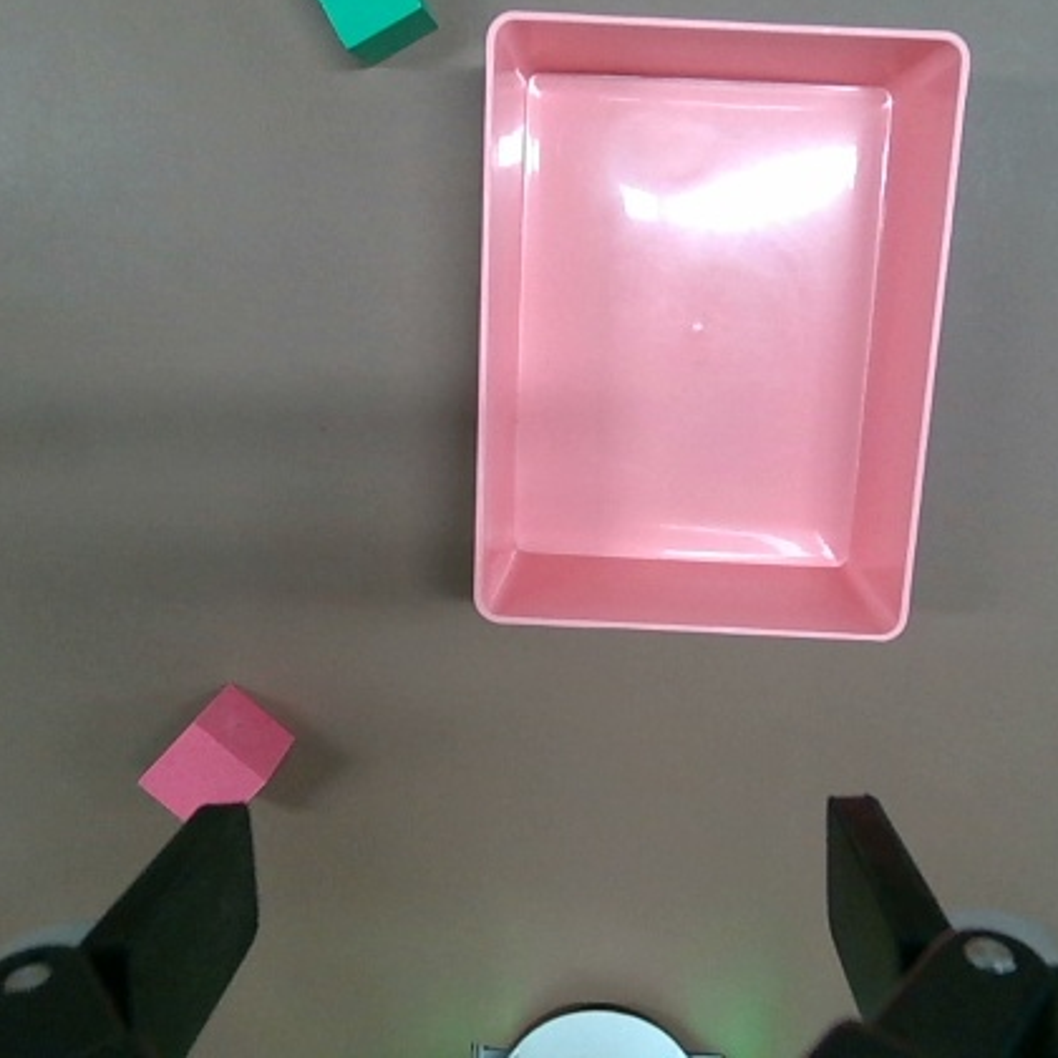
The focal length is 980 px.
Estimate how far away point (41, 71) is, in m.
0.580
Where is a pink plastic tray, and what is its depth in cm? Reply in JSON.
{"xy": [719, 202], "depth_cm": 59.0}
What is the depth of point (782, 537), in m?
0.633
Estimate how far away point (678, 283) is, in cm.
60.1
